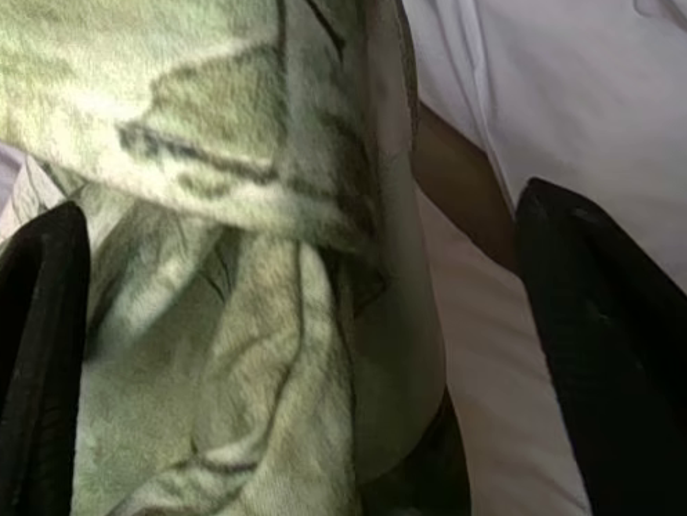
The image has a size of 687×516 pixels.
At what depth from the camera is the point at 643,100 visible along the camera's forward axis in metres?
1.161

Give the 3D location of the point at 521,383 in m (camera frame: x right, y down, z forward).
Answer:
(0.127, 0.092, 0.666)

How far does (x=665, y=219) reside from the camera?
1200 mm

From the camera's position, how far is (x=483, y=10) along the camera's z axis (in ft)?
4.106

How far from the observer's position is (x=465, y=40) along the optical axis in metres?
1.285

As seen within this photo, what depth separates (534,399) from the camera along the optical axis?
2.173 feet

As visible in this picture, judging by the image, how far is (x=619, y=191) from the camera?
3.983ft

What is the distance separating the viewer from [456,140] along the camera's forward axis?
4.442ft

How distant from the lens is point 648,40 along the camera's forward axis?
1145 millimetres

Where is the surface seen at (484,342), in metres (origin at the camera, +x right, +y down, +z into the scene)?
(0.102, 0.063, 0.677)

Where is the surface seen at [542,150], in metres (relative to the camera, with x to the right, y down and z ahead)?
(0.265, -0.147, 1.254)

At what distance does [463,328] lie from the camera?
68.1 cm
